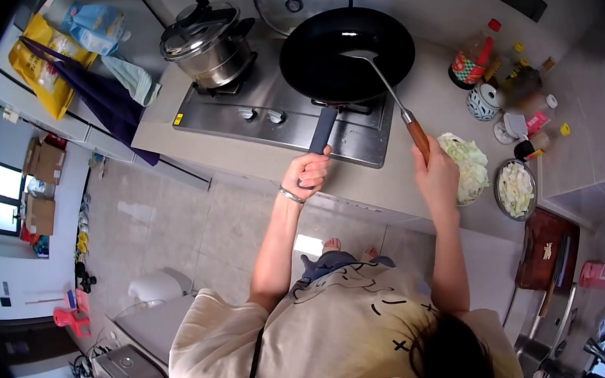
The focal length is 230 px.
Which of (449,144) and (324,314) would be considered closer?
(324,314)

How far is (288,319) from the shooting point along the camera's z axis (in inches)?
9.65

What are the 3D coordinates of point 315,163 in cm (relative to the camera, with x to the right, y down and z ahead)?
(2.2, -4.4, 40.5)

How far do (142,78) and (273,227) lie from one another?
34.36 inches

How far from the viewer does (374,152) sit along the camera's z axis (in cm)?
58.7

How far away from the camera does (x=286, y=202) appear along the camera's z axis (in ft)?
1.392

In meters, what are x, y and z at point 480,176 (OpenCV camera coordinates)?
(0.467, -0.040, 0.479)

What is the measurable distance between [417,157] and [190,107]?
0.749m

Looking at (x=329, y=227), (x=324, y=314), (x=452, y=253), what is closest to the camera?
(x=324, y=314)

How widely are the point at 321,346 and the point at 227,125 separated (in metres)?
0.866

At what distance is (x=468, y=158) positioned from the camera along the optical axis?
17.82 inches

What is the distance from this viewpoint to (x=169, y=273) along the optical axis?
151.6 centimetres

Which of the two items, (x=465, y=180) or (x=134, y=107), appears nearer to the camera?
(x=465, y=180)

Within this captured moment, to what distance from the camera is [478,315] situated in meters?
0.220

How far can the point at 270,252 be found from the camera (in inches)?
16.04

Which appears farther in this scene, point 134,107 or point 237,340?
point 134,107

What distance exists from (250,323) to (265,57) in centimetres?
84.3

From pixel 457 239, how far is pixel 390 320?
173 mm

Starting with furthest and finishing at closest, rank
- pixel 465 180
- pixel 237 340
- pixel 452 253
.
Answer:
pixel 465 180 > pixel 452 253 > pixel 237 340

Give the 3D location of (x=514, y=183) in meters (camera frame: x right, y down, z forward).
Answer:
(0.585, -0.024, 0.438)

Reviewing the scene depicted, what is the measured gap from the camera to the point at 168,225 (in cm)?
164.0

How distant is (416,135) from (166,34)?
723mm

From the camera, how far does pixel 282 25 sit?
0.711 metres
